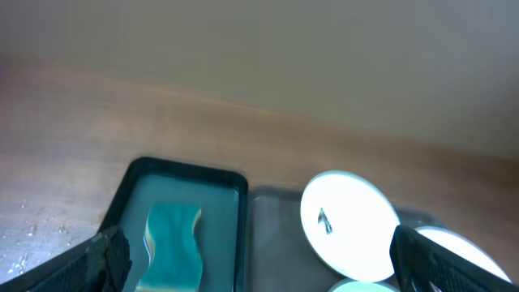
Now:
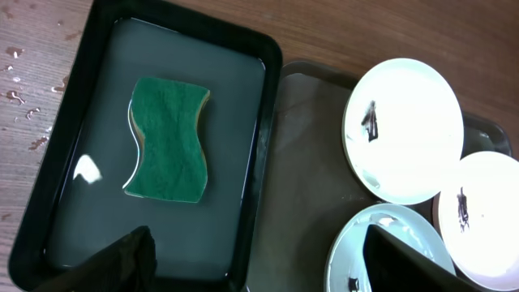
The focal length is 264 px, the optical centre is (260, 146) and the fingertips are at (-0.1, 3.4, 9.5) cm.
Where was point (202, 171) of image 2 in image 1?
[198, 264]
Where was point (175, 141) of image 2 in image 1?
[177, 244]
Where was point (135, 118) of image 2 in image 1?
[150, 231]
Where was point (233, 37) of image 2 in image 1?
[214, 176]
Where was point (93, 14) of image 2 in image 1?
[128, 172]
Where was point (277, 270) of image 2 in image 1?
out of view
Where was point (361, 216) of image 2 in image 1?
[333, 289]
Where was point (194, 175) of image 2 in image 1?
[192, 267]
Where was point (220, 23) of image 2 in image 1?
[205, 168]
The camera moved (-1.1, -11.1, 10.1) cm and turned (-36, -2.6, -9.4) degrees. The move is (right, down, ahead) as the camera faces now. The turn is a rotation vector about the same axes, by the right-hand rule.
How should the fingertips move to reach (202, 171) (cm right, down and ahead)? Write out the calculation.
In image 1: (198, 264)
Lens distortion: small
Corrected for the turn = (198, 264) rotated by (36, 2.6, 9.4) degrees = (210, 81)
Shift in y = 81 - 171 = -90 px
Pixels from centre = 81 - 146 = -65 px
Depth = (focal length * move down - pixels from centre * move ahead) / shift = (264 * (-11.1) - (-65) * 10.1) / (-90) = (-2930.4 - (-656.5)) / (-90) = -2273.9 / (-90) = 25.3 cm
Right of the camera = (x - centre x) * depth / focal length = (202 - 260) * 25.3 / 264 = -5.6 cm
Down from the camera = (y - centre y) * depth / focal length = (171 - 146) * 25.3 / 264 = 2.4 cm
Offset = (right, down, depth) - fingertips = (-5.6, 2.4, 25.3) - (-0.1, 3.4, 9.5) = (-5.5, -1.0, 15.8) cm
Is that point where the fingertips would close? no
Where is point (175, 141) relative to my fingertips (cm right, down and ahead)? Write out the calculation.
In image 1: (177, 244)
Lens distortion: small
Corrected for the turn = (177, 244) rotated by (36, 2.6, 9.4) degrees = (191, 59)
Shift in y = 59 - 141 = -82 px
Pixels from centre = 59 - 146 = -87 px
Depth = (focal length * move down - pixels from centre * move ahead) / shift = (264 * (-11.1) - (-87) * 10.1) / (-82) = (-2930.4 - (-878.7)) / (-82) = -2051.7 / (-82) = 25.0 cm
Right of the camera = (x - centre x) * depth / focal length = (175 - 260) * 25.0 / 264 = -8.0 cm
Down from the camera = (y - centre y) * depth / focal length = (141 - 146) * 25.0 / 264 = -0.5 cm
Offset = (right, down, depth) - fingertips = (-8.0, -0.5, 25.0) - (-0.1, 3.4, 9.5) = (-7.9, -3.9, 15.5) cm
Is that point where the fingertips would close? no
